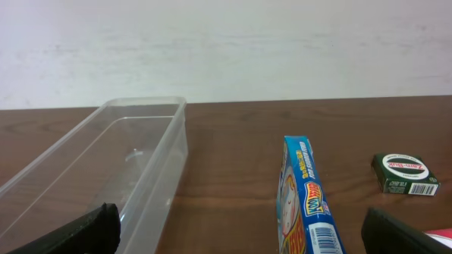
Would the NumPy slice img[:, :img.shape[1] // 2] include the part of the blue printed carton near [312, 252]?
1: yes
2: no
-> 2
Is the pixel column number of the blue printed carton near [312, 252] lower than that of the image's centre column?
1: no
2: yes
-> 1
